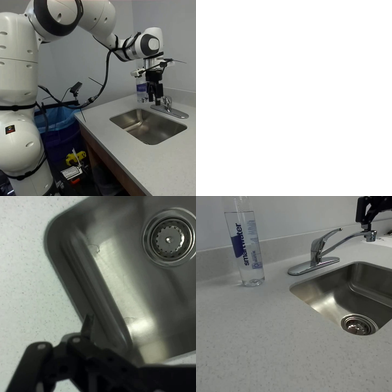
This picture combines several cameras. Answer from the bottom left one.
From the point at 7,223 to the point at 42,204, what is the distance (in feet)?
0.199

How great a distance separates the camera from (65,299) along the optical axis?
0.310 meters

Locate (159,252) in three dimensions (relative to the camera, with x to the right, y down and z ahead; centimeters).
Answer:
(13.1, -8.9, 42.2)

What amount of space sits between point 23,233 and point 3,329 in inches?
6.45

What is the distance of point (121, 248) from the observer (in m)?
0.429

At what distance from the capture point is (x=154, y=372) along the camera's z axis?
0.295 ft

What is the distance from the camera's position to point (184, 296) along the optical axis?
42.3 centimetres

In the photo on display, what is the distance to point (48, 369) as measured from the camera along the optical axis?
0.345 ft

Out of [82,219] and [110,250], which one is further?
[110,250]

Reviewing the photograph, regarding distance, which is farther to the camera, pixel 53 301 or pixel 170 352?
pixel 170 352

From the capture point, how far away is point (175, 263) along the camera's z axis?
1.369 feet

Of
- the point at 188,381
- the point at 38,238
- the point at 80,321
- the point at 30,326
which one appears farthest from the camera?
the point at 30,326

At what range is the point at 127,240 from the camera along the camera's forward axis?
1.390 ft

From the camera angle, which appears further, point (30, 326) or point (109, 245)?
point (109, 245)

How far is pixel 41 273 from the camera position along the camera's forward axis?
0.307 meters

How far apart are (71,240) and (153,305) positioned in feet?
0.734

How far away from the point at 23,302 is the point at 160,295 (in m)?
0.278

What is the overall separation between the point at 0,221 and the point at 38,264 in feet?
0.263

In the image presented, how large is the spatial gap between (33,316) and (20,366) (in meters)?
0.244

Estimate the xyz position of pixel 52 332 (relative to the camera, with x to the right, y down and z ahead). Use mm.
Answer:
(-75, 63, 330)

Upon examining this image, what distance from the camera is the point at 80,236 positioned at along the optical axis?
412 millimetres

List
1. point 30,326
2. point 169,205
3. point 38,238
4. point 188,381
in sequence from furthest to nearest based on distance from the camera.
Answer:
point 169,205
point 30,326
point 38,238
point 188,381

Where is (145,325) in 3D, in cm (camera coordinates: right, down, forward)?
(10.9, 7.1, 44.8)
